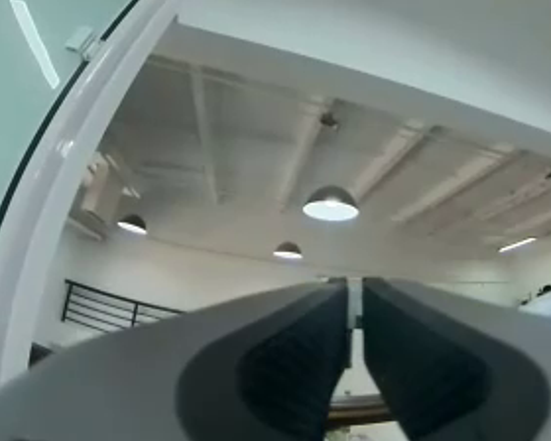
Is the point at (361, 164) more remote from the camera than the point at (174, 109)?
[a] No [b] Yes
b

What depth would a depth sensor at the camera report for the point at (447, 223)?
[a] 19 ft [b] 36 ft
a

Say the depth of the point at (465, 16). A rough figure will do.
4 ft

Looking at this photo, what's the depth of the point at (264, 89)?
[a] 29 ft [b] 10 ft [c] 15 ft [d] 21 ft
b

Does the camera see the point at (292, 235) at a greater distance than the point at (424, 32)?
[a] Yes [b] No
a

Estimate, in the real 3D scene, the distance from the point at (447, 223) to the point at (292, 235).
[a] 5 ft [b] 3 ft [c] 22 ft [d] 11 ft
d

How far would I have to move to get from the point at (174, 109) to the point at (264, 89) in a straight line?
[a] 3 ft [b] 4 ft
b

